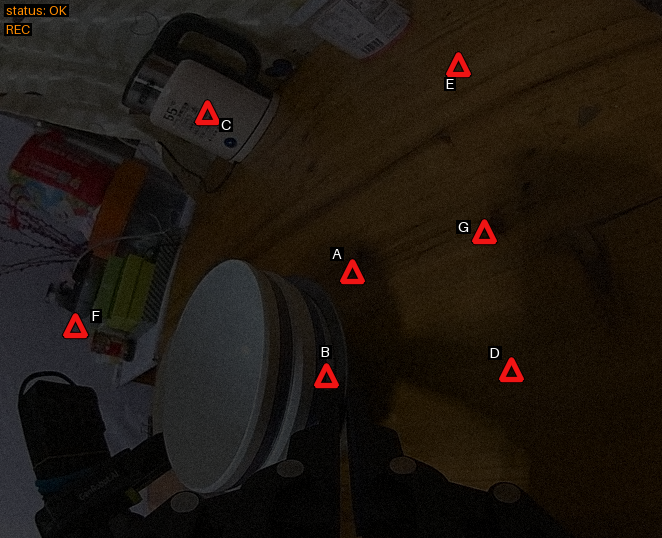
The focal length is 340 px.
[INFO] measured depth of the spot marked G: 15 centimeters
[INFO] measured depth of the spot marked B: 12 centimeters
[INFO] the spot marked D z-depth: 11 centimeters
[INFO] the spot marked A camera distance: 21 centimeters
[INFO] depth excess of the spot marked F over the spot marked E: 83 centimeters
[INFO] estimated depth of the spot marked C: 45 centimeters
